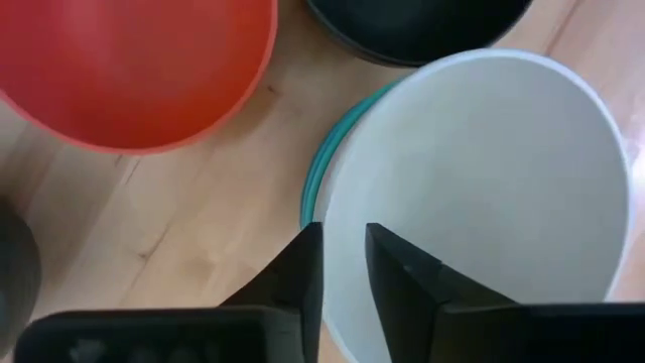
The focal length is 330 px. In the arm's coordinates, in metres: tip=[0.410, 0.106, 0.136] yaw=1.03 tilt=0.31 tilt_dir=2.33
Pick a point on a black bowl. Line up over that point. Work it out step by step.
Black bowl: at (404, 33)
Where the gripper would land: (318, 191)
Offset right in the picture: about 0.062 m
Offset up in the picture: about 0.116 m
Picture right, in the arm's axes = (cos(yaw), sin(yaw)) = (cos(1.03), sin(1.03)) = (0.515, 0.857)
Picture up, in the arm's axes = (-sin(yaw), cos(yaw)) = (-0.857, 0.515)
Move = offset right * picture right + offset up * picture up = 0.062 * (0.515, 0.857) + 0.116 * (-0.857, 0.515) = (-0.067, 0.113) m
Goal = tip + move = (0.410, 0.106) + (-0.067, 0.113) = (0.343, 0.219) m
Distance to move = sqrt((-0.067)^2 + 0.113^2) = 0.131 m
Already lined up (within 0.02 m)? 0.131 >= 0.02, so no
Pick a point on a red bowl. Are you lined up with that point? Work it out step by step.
Red bowl: at (131, 72)
Where the gripper would land: (318, 191)
Offset right in the picture: about -0.127 m
Offset up in the picture: about 0.081 m
Picture right, in the arm's axes = (cos(yaw), sin(yaw)) = (cos(1.03), sin(1.03)) = (0.515, 0.857)
Picture up, in the arm's axes = (-sin(yaw), cos(yaw)) = (-0.857, 0.515)
Move = offset right * picture right + offset up * picture up = -0.127 * (0.515, 0.857) + 0.081 * (-0.857, 0.515) = (-0.135, -0.067) m
Goal = tip + move = (0.410, 0.106) + (-0.135, -0.067) = (0.275, 0.039) m
Distance to move = sqrt((-0.135)^2 + (-0.067)^2) = 0.151 m
Lined up (within 0.02 m)? 0.151 >= 0.02, so no
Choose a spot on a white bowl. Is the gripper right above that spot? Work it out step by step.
White bowl: at (478, 190)
Where the gripper would land: (318, 191)
Offset right in the picture: about 0.091 m
Offset up in the picture: about 0.007 m
Picture right, in the arm's axes = (cos(yaw), sin(yaw)) = (cos(1.03), sin(1.03)) = (0.515, 0.857)
Picture up, in the arm's axes = (-sin(yaw), cos(yaw)) = (-0.857, 0.515)
Move = offset right * picture right + offset up * picture up = 0.091 * (0.515, 0.857) + 0.007 * (-0.857, 0.515) = (0.041, 0.082) m
Goal = tip + move = (0.410, 0.106) + (0.041, 0.082) = (0.451, 0.188) m
Distance to move = sqrt(0.041^2 + 0.082^2) = 0.092 m
Lined up (within 0.02 m)? 0.092 >= 0.02, so no
